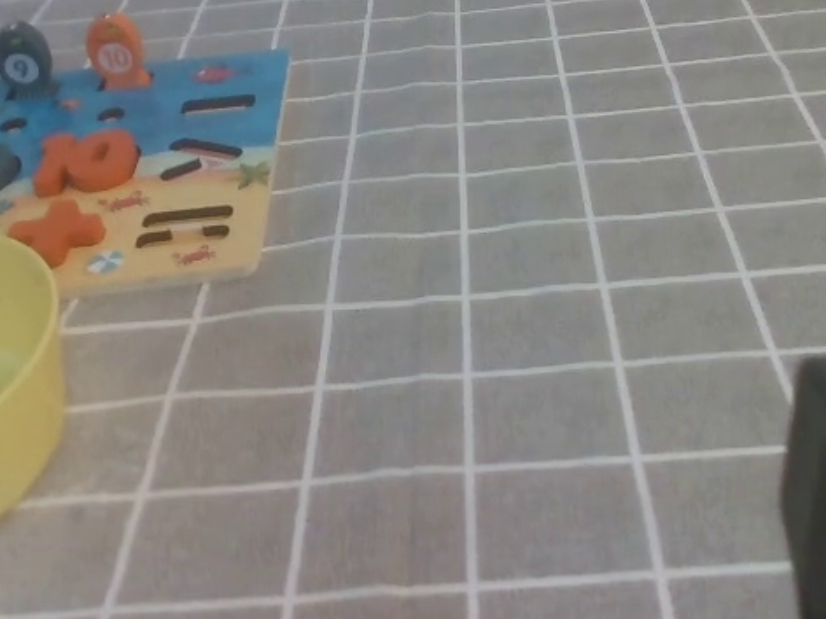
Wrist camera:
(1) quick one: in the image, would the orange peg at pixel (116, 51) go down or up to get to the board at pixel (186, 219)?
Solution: Down.
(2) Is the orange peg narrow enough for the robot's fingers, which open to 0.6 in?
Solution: No.
